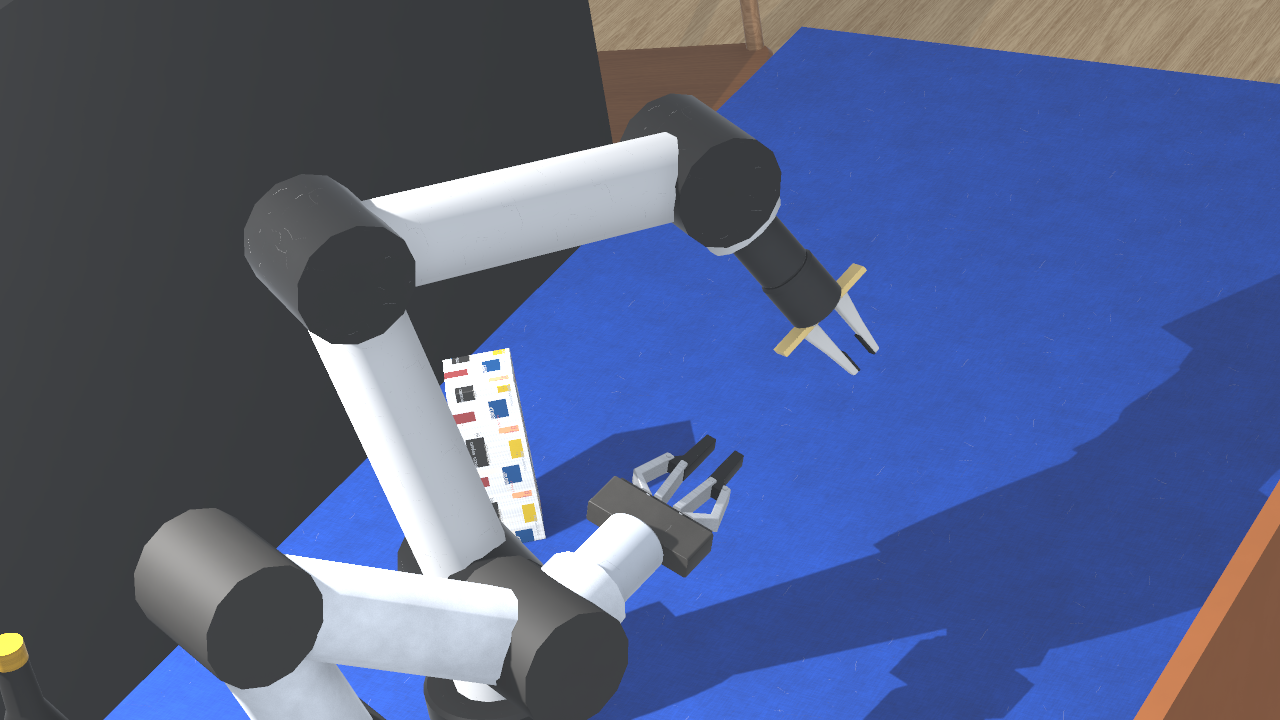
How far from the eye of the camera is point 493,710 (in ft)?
8.633

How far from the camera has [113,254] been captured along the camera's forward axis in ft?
10.426

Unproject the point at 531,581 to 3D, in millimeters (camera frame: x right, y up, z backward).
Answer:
(-88, -180, -2376)

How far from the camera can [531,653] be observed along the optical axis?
2.319 meters

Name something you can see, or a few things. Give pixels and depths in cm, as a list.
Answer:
- box (496, 437): 283.2 cm

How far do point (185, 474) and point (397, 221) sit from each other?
3.397ft

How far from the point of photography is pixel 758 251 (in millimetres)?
2642

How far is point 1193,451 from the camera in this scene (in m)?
2.867

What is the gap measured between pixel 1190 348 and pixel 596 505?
819 mm

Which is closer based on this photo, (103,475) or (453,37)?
(103,475)

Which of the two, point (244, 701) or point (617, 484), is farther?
point (617, 484)

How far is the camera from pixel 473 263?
8.045 feet

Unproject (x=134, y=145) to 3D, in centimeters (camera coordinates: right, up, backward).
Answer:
(-55.1, 23.4, -317.9)

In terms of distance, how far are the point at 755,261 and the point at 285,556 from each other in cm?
59.2

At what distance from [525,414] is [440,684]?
490mm

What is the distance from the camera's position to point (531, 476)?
9.386ft

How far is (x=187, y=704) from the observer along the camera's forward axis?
2.762 meters

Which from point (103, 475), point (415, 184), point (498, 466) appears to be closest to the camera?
point (498, 466)
